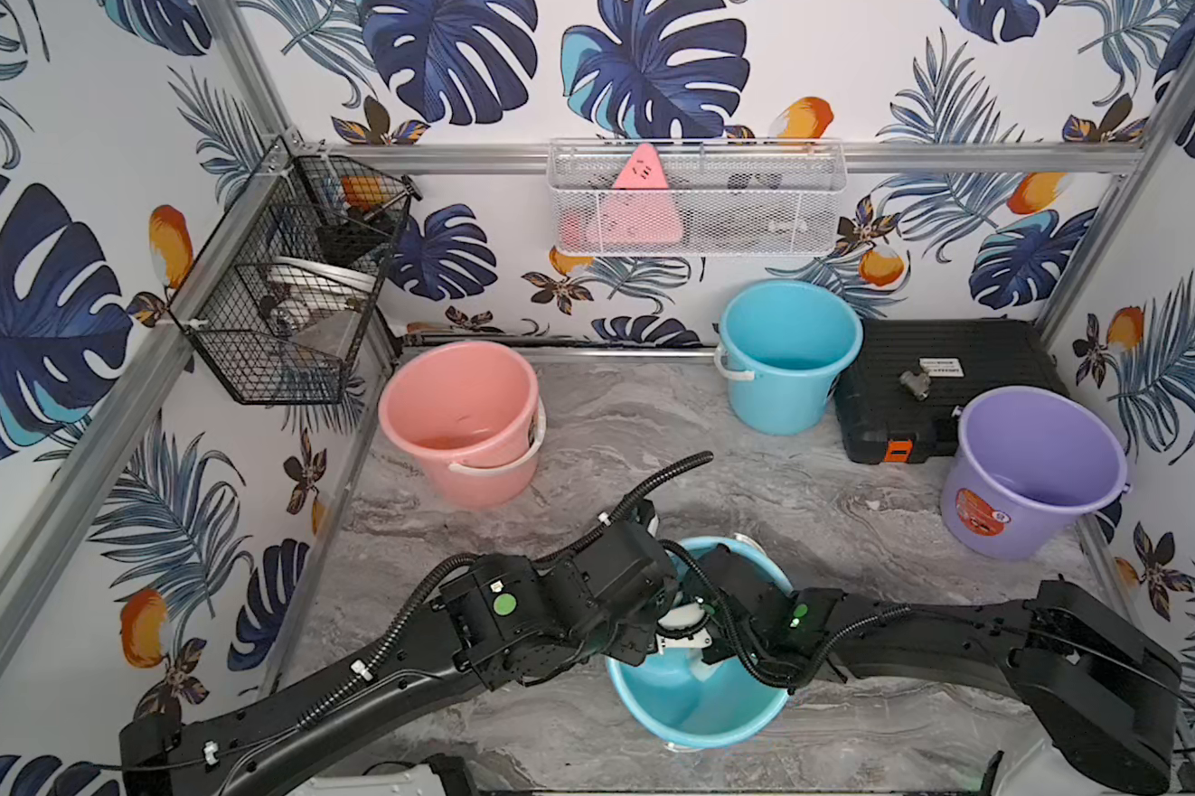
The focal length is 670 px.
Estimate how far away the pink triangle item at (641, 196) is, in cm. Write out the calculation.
Actual span ≈ 13.7 cm
Edges: (641, 145), (641, 246)
Span in pixels = 246 - 145 = 101 px
Distance = focal length * actual span / span in pixels = 670 * 13.7 / 101 = 90.9 cm
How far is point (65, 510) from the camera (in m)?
0.572
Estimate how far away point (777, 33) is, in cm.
83.1
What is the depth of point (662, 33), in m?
0.834
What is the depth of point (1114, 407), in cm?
102.8
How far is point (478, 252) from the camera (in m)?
1.108
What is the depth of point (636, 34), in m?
0.834
